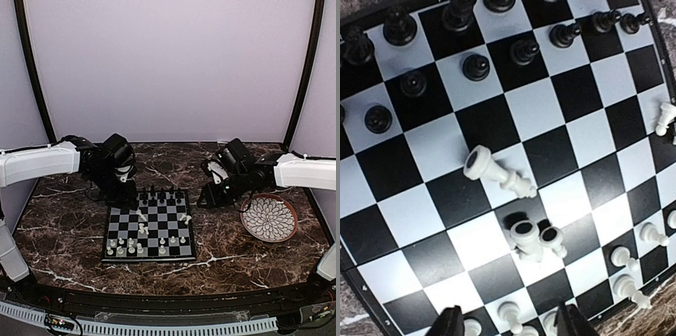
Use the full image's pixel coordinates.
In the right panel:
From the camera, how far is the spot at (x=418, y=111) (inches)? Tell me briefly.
From where the picture was taken, the spot at (x=418, y=111) is about 6.5 inches away.
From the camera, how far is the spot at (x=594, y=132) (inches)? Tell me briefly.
From where the picture was taken, the spot at (x=594, y=132) is about 7.8 inches away.
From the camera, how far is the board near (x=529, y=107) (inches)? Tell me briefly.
From where the picture was taken, the board near (x=529, y=107) is about 7.2 inches away.
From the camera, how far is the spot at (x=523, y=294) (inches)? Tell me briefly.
From where the picture was taken, the spot at (x=523, y=294) is about 8.1 inches away.
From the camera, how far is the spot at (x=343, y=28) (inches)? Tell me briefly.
From where the picture was taken, the spot at (x=343, y=28) is about 5.7 inches away.
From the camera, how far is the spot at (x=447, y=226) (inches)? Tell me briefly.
From where the picture was taken, the spot at (x=447, y=226) is about 7.2 inches away.
